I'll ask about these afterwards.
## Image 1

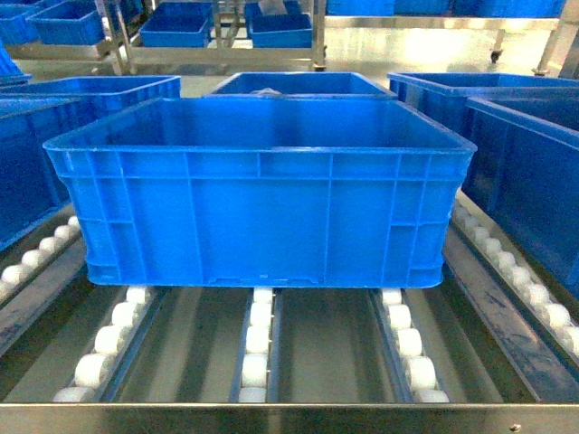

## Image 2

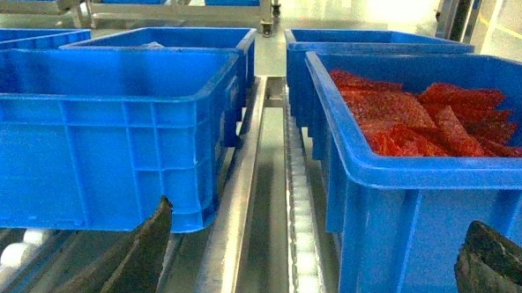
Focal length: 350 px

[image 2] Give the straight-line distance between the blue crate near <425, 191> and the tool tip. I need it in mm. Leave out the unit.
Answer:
148
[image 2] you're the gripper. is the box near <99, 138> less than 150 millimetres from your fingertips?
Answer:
no
